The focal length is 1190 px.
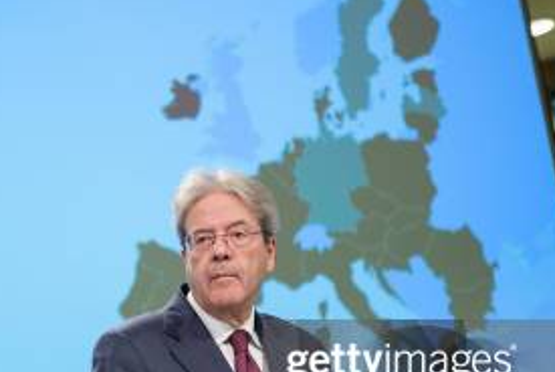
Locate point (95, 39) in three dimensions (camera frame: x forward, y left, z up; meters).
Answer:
(3.48, 0.53, 0.43)

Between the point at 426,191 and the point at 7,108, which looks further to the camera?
the point at 426,191

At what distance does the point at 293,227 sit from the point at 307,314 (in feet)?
0.95

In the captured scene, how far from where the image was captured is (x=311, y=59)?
383cm

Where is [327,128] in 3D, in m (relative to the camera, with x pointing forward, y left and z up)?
(3.78, -0.16, 0.18)

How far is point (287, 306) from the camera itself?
11.6 ft

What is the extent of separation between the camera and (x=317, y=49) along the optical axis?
3.85 metres

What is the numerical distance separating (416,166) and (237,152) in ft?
2.12

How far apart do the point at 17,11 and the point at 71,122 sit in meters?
0.36

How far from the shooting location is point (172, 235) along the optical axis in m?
3.44

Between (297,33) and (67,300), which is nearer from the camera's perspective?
(67,300)

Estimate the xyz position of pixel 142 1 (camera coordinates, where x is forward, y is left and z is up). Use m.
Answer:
(3.59, 0.41, 0.56)

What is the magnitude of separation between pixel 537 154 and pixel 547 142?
99 millimetres

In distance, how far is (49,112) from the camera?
3.36 m

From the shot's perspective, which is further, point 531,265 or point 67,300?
point 531,265

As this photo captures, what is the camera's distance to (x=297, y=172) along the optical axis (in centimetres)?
371

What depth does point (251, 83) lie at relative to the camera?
3.68 metres

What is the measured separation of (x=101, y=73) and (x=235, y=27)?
49cm

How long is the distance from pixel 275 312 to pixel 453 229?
74 centimetres

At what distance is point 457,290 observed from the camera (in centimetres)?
384

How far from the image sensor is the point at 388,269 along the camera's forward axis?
12.4ft
